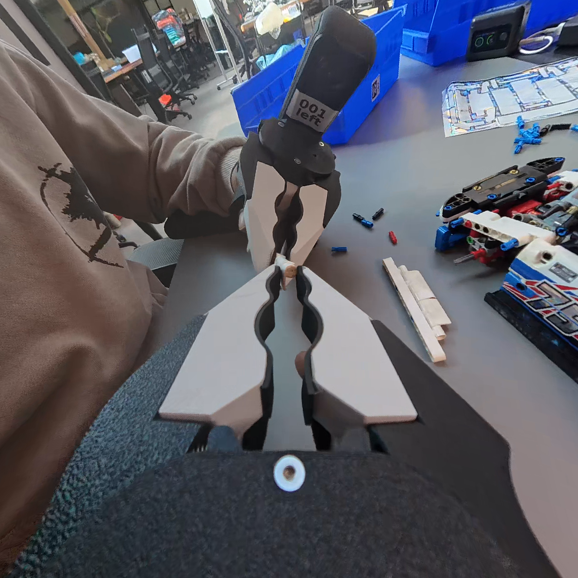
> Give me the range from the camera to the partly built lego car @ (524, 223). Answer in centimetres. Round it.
18
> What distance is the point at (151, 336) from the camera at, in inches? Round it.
11
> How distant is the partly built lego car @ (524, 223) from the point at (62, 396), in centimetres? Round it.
37
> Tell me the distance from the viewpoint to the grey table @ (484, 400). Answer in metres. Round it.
0.16
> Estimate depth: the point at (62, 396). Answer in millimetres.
208
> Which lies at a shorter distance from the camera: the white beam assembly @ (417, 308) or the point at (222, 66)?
white beam assembly @ (417, 308)
